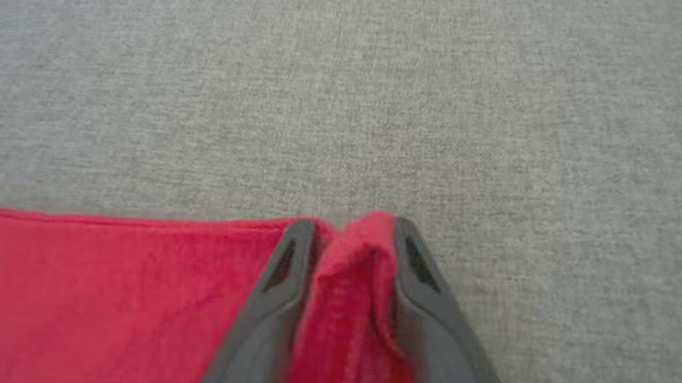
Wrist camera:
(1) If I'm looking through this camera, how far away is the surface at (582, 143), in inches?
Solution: 4.4
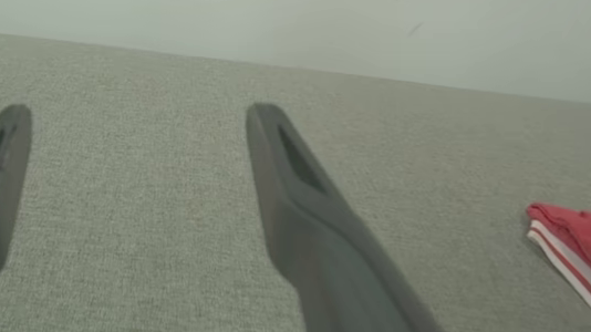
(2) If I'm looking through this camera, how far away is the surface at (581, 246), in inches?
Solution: 12.9
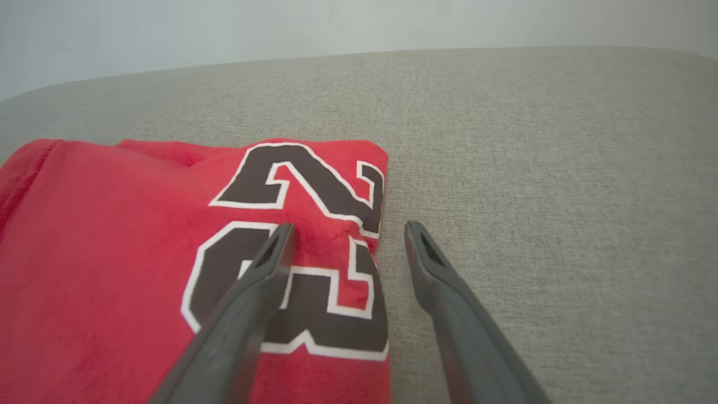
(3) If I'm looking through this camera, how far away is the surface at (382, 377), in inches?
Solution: 3.6
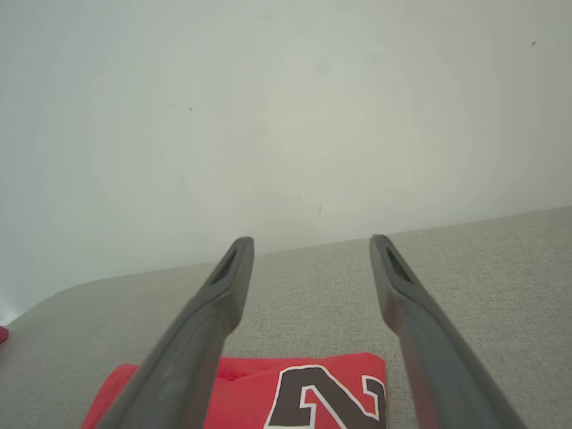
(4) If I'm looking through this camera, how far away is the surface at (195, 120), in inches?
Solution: 22.6
